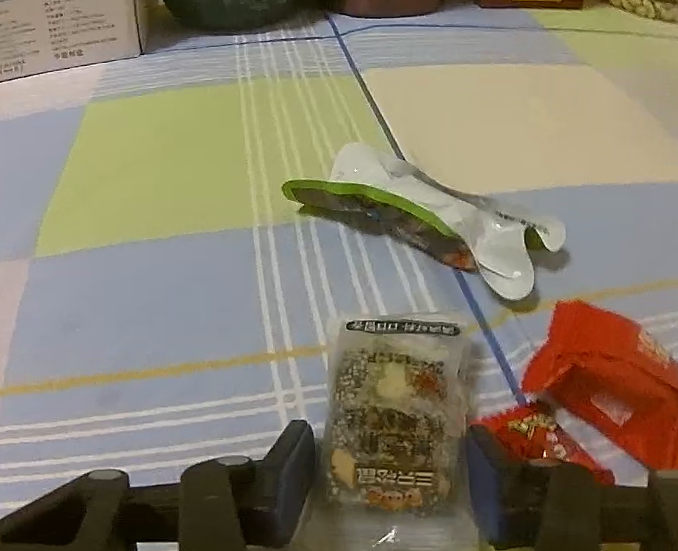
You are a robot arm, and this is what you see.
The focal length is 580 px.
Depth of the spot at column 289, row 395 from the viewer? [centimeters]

approx. 18.4 cm

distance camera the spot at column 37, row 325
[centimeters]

approx. 20.4 cm

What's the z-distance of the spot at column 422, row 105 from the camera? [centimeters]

approx. 32.4 cm

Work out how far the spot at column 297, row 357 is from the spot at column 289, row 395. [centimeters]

approx. 1.6 cm

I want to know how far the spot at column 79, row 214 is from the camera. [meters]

approx. 0.254 m

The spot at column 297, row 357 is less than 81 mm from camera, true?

no

